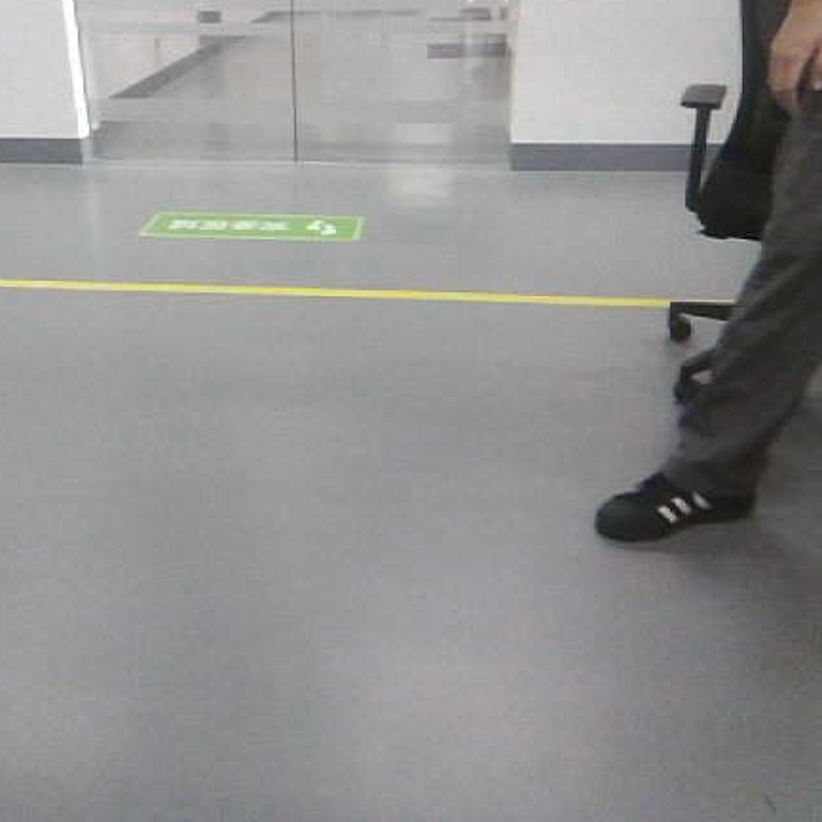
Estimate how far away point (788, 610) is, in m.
1.412
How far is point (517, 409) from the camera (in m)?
1.961
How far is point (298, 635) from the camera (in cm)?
139.9
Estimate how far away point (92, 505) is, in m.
1.723
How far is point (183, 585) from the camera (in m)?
1.499
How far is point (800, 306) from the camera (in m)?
1.459
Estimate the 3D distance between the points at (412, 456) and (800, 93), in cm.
91.3
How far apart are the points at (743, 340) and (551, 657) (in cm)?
59.3
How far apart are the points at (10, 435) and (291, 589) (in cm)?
79.9
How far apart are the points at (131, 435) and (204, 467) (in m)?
0.211
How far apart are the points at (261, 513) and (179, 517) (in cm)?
14.7
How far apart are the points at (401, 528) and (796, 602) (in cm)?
62.6
